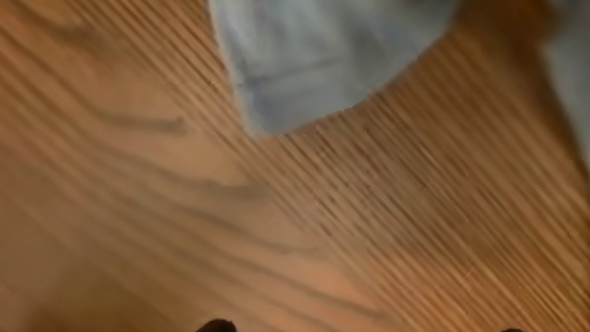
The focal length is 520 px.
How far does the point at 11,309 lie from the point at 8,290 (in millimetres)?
10

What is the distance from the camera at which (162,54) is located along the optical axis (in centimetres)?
16.3

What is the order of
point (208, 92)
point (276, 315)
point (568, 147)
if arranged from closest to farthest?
point (568, 147), point (208, 92), point (276, 315)

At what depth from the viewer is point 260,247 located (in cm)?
18.2

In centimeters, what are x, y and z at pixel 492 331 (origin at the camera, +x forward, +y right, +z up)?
(16.9, 6.8, -5.7)

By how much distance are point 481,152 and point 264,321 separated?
0.341 ft

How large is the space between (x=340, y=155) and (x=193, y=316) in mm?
93

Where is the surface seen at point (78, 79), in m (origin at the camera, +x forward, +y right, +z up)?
(0.175, -0.068, 0.028)

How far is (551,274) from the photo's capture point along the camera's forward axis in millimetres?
154

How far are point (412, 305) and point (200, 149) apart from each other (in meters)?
0.089

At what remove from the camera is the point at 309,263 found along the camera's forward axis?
0.179 meters

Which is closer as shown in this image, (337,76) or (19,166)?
(337,76)

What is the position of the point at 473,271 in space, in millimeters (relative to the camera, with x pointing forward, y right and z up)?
(162, 58, -34)

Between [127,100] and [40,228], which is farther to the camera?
[40,228]

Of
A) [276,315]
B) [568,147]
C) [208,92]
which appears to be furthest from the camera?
[276,315]

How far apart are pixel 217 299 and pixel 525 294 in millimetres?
111

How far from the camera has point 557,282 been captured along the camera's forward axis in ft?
0.506

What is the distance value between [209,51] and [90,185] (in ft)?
0.232

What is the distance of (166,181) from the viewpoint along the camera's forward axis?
0.182 metres

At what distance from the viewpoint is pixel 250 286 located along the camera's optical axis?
191mm

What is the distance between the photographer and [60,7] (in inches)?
6.55

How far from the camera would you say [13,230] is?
0.213m

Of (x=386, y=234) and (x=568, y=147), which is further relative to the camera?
(x=386, y=234)
